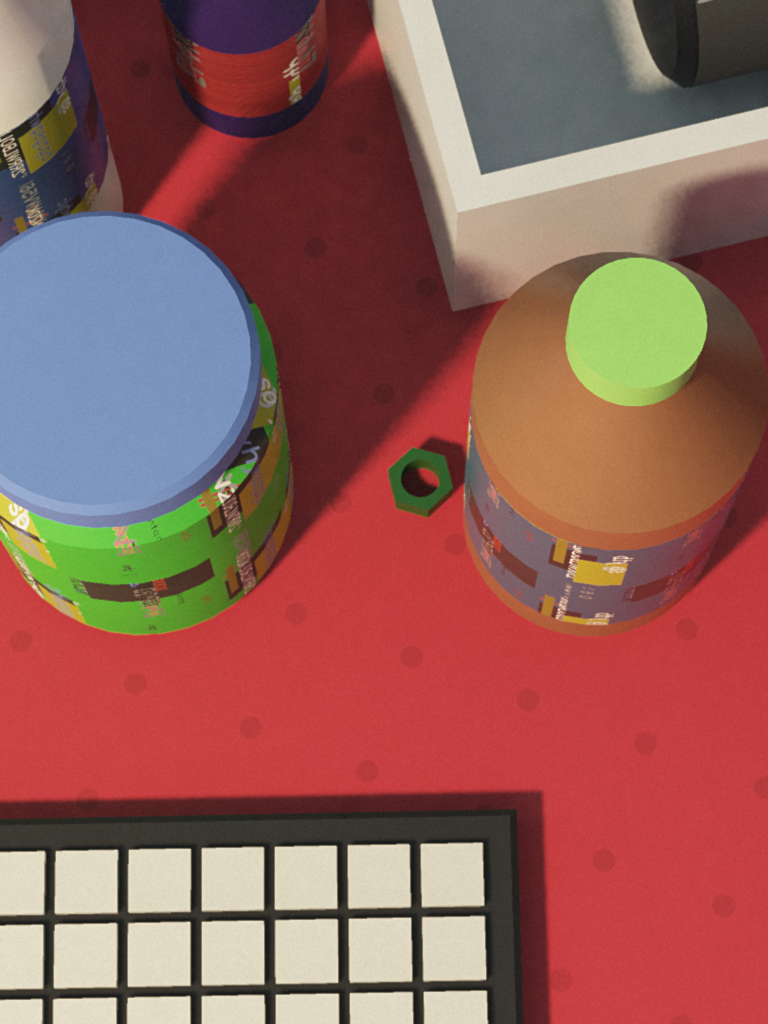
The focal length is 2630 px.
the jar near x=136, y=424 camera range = 608 mm
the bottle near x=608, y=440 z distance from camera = 592 mm
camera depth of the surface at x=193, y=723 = 710 mm
